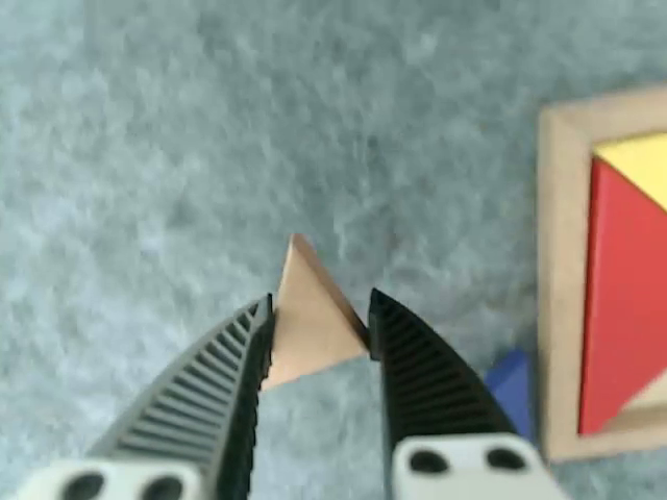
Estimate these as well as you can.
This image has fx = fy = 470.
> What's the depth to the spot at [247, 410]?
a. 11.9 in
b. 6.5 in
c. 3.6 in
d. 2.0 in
c
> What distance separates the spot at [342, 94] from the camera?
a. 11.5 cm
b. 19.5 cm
a
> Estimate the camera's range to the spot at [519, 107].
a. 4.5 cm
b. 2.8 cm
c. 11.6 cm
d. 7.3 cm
c
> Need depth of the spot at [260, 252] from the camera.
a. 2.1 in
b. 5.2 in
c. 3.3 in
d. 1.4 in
b
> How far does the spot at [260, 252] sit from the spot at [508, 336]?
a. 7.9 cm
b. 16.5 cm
a
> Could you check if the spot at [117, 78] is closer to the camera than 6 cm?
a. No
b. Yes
a
